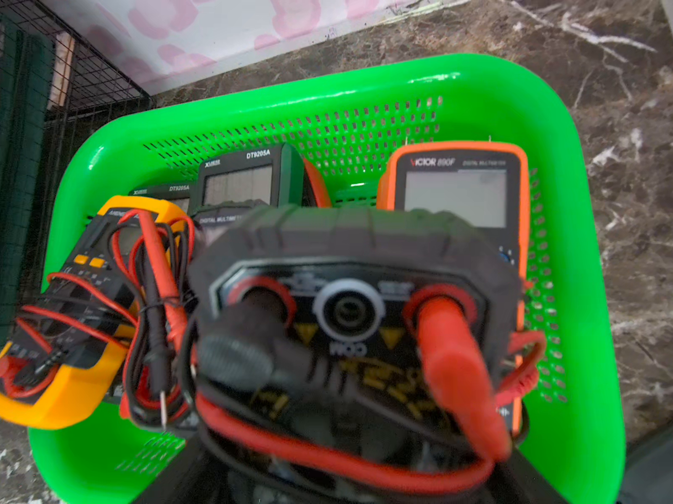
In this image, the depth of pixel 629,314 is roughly 214 mm.
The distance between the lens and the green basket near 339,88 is 191 mm.
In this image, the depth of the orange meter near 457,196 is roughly 160 mm.
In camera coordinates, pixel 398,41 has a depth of 295 mm.
